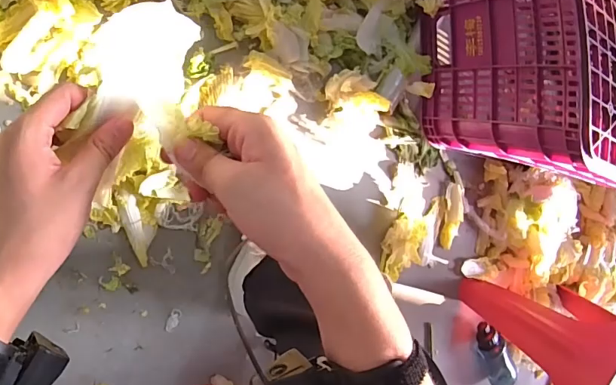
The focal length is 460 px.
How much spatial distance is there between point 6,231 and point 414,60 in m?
0.830

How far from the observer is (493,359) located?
1.139 metres

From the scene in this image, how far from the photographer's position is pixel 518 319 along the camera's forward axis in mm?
933

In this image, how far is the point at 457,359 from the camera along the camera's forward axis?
3.579 ft

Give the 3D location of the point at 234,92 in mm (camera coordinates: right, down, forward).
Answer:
(-118, -175, 786)

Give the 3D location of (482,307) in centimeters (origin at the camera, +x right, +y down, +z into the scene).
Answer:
(42.8, 24.2, 102.9)

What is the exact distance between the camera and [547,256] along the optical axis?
1.095 meters

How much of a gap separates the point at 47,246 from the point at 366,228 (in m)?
0.764

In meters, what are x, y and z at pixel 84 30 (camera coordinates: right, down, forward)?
(-0.351, -0.293, 0.692)

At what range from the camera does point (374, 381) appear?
0.843 ft

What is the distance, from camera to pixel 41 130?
9.61 inches

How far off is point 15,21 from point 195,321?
0.636m

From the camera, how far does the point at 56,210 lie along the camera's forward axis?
0.242 meters

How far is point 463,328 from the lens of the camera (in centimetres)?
109.3

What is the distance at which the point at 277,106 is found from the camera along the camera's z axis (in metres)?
0.833
